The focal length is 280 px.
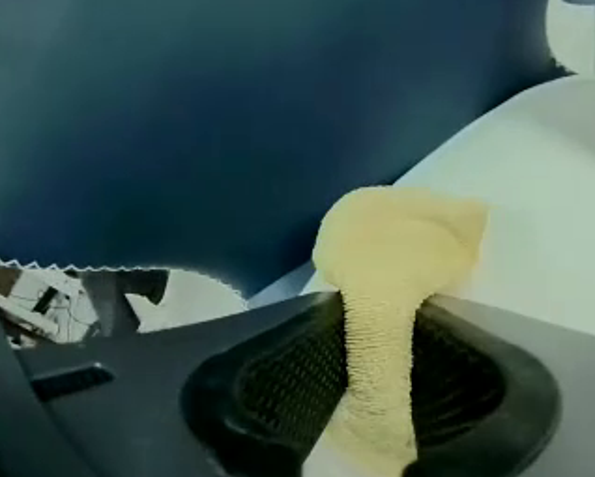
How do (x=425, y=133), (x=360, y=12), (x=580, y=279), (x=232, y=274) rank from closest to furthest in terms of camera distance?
(x=580, y=279) < (x=360, y=12) < (x=425, y=133) < (x=232, y=274)

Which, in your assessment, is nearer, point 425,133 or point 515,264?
point 515,264

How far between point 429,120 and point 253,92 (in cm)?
12.5

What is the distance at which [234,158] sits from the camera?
175 mm

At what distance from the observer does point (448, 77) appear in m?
0.15

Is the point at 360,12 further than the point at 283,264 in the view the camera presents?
No

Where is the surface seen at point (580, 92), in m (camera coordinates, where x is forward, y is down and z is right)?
(0.122, -0.097, 0.209)

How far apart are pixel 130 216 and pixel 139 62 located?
3.77 inches

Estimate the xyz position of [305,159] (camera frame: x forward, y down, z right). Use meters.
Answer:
(0.184, -0.051, 0.004)

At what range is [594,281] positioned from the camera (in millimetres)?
96

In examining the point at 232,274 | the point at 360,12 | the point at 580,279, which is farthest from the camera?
the point at 232,274

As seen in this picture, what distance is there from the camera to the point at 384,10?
0.403 feet

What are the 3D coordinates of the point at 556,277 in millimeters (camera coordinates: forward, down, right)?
(111, 30, 128)

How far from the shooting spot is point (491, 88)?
0.16 meters

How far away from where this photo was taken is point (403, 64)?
147mm

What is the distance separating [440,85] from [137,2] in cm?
19.6

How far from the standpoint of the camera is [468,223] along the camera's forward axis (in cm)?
11.0

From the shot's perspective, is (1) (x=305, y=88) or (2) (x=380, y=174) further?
(2) (x=380, y=174)

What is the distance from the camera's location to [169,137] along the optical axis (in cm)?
15.9

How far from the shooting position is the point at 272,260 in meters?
0.24

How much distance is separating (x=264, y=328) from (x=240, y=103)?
0.12 metres

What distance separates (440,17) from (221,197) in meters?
0.19

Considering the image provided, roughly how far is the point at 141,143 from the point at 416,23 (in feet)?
0.60
